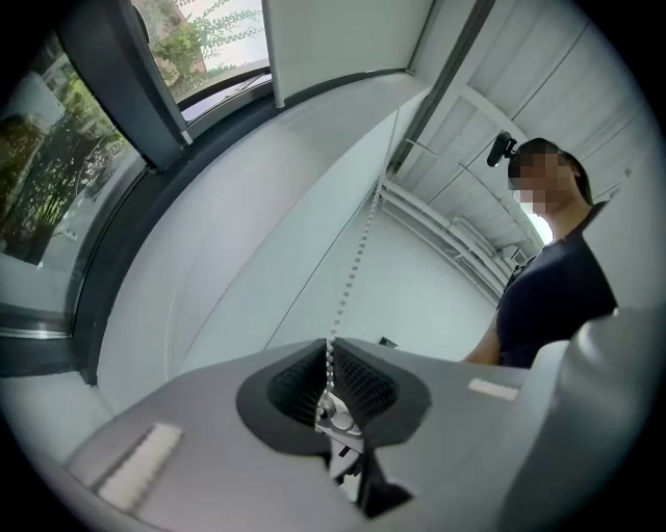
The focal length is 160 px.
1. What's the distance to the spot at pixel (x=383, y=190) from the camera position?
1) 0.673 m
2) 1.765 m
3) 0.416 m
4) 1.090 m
2
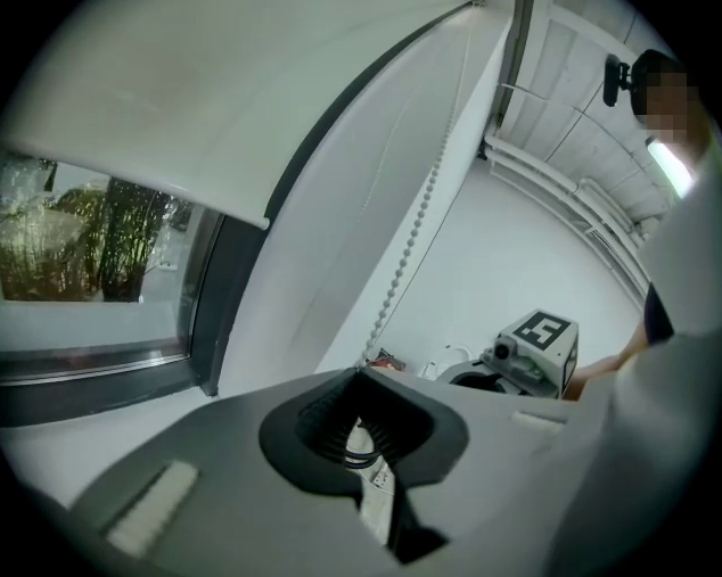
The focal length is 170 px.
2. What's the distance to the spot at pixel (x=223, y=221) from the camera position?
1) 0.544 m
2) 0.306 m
2
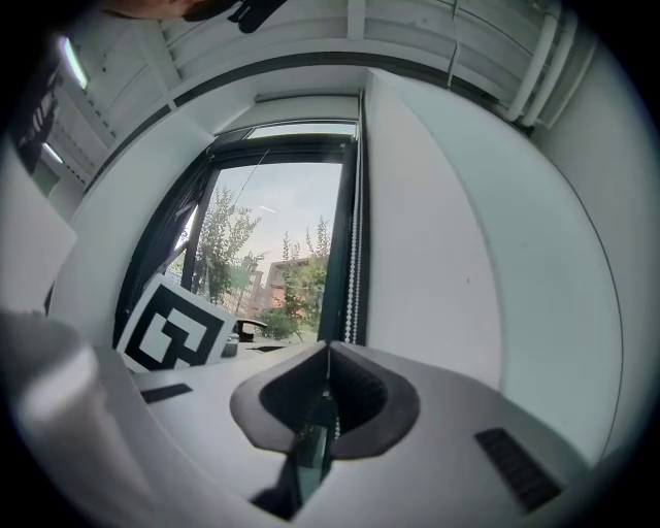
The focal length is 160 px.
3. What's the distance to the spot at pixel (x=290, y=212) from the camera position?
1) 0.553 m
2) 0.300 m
1
